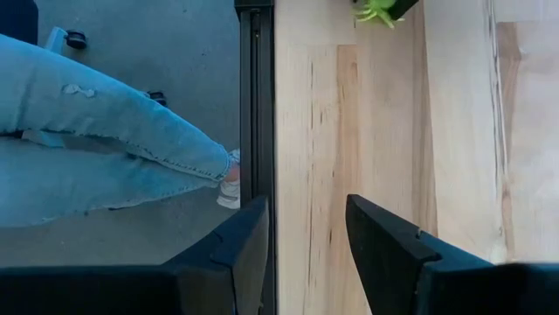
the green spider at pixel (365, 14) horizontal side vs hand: right
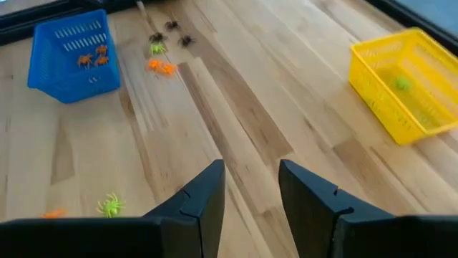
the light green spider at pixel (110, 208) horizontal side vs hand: left
